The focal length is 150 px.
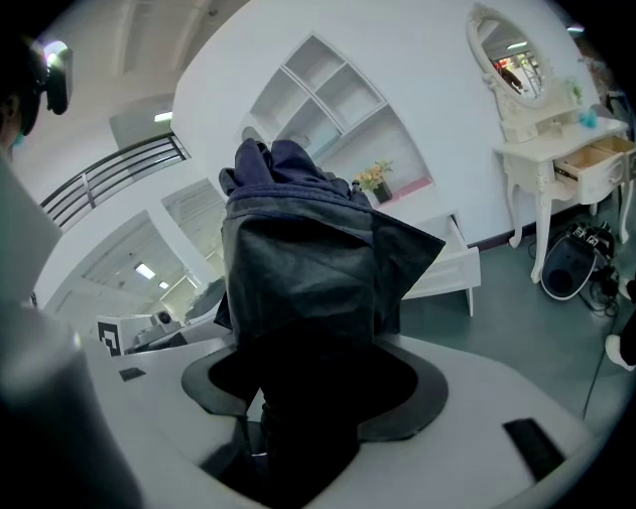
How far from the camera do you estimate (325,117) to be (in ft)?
2.876

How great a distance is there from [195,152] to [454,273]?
115.95 inches

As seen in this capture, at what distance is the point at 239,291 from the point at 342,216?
6.7 cm

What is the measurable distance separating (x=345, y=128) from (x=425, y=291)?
0.923m

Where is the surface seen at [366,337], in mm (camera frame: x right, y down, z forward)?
(27, 45, 76)

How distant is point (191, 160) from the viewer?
1.657 meters

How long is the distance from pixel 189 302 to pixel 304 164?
141.0 cm

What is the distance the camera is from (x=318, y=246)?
0.257ft

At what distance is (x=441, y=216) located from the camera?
0.495 metres

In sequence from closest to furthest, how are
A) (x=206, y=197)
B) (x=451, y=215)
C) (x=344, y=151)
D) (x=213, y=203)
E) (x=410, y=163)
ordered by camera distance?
1. (x=451, y=215)
2. (x=410, y=163)
3. (x=344, y=151)
4. (x=206, y=197)
5. (x=213, y=203)

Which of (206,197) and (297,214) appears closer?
(297,214)

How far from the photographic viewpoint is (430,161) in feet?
2.105

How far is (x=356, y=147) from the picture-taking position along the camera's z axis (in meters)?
0.946

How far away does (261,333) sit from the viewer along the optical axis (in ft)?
0.240

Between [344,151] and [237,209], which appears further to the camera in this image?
[344,151]

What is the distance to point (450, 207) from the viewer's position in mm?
475

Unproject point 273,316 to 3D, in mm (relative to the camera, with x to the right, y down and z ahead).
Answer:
(-22, 32, 73)

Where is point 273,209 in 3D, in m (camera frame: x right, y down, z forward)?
(-0.022, -0.023, 0.073)

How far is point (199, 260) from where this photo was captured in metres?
1.557

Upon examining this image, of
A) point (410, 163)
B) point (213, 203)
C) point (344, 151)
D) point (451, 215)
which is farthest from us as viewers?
point (213, 203)

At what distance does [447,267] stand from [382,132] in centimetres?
95.6

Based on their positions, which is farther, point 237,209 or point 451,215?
point 451,215

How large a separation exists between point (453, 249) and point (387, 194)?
0.577 meters
